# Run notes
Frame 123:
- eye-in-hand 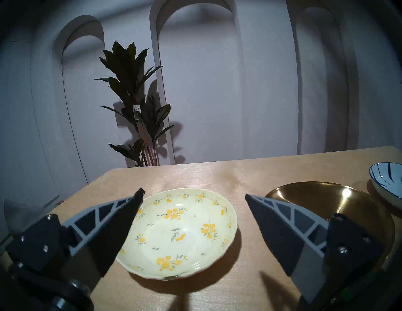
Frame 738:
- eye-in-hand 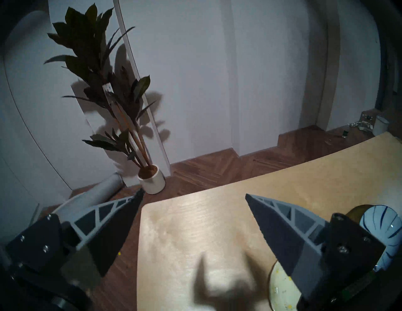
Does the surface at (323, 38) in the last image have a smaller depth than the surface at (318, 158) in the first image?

no

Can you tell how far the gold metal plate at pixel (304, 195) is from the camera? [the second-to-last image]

269 mm

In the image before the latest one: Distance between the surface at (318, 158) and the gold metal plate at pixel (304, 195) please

258 mm

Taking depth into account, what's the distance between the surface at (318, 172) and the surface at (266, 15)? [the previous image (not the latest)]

1531 mm

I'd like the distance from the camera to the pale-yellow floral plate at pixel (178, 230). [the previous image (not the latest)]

234 mm

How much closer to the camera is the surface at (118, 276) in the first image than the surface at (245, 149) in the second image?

1543 mm

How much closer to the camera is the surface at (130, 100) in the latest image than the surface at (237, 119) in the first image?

511 mm

